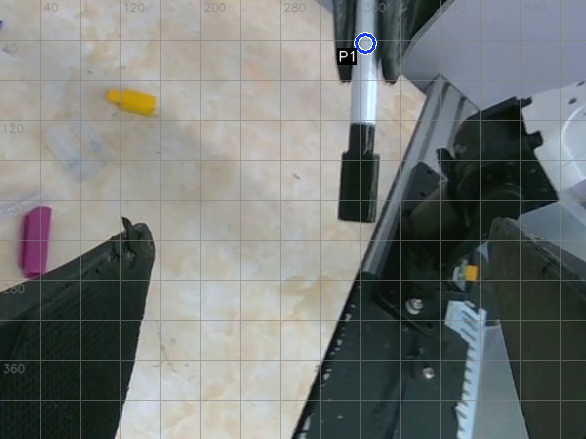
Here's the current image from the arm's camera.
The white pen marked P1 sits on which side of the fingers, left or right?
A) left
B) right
B) right
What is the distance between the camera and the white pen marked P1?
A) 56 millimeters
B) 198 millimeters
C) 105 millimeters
B) 198 millimeters
